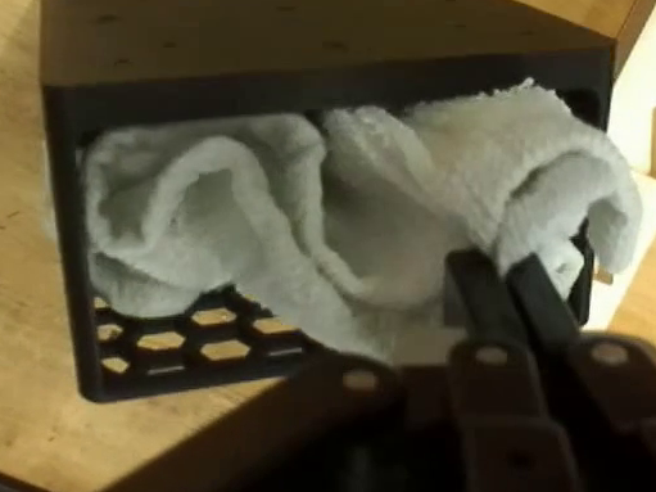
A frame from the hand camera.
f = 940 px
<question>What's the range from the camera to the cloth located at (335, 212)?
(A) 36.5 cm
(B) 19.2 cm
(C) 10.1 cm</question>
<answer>B</answer>
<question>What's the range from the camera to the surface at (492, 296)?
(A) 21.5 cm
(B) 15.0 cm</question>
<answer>B</answer>
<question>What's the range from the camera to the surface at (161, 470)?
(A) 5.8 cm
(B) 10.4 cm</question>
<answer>B</answer>
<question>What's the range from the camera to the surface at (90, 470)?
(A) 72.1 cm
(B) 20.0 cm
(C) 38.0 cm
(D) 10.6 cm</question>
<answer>C</answer>
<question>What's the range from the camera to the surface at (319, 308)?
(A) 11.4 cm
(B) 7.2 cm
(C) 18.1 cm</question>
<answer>C</answer>
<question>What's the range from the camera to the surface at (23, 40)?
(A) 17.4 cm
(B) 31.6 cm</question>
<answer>B</answer>
